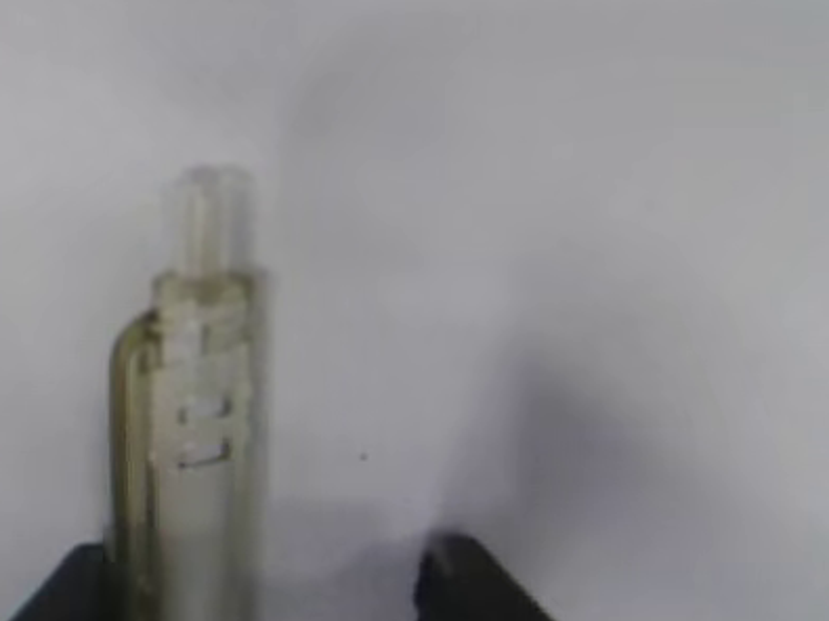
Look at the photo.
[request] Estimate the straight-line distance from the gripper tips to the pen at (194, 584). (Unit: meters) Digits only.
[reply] 0.011
